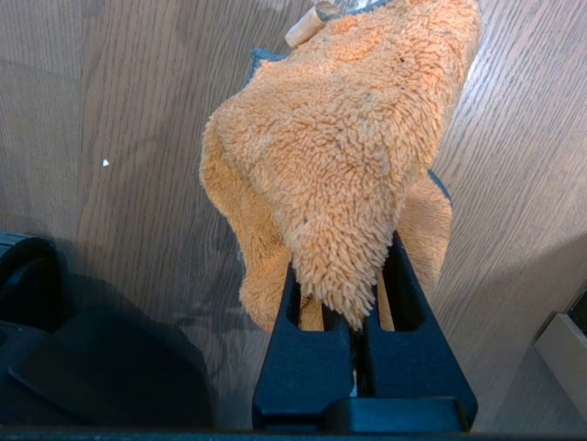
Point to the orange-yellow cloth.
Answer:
(339, 135)

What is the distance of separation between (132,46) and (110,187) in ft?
0.524

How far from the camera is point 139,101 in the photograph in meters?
0.412

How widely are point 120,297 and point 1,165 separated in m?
0.209

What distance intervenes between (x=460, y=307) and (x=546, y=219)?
0.142m

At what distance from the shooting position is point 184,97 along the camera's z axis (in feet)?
1.317

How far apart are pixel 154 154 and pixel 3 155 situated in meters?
0.184

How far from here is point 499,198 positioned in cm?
40.9

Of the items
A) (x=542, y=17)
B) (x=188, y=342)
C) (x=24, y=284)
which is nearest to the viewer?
(x=542, y=17)

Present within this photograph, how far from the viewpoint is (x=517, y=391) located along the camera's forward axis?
20.67 inches

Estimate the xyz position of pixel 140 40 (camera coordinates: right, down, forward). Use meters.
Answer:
(-0.147, -0.173, 0.384)

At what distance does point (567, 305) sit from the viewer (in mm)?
457

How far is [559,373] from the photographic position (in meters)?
0.442

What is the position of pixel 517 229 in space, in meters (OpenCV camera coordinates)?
(0.247, 0.011, 0.422)

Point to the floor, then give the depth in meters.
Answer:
(100, 92), 0.413 meters

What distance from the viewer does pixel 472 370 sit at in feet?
1.693

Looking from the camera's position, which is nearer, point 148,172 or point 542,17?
point 542,17

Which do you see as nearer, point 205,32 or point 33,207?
point 205,32

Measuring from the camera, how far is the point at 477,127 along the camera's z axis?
0.380 metres
